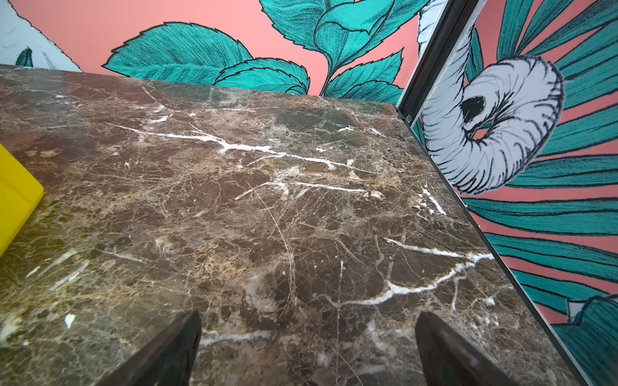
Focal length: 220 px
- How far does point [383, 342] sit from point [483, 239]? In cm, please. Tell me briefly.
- About 16.6 centimetres apart.
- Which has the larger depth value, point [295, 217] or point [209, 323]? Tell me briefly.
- Point [295, 217] is the more distant one.
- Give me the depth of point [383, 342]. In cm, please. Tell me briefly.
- Looks like 15.9 centimetres.
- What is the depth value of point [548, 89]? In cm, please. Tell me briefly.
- About 24.4 centimetres from the camera.
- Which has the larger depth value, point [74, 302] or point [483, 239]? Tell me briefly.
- Point [483, 239].
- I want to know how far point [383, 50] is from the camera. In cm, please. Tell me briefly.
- 37.7 centimetres or so.
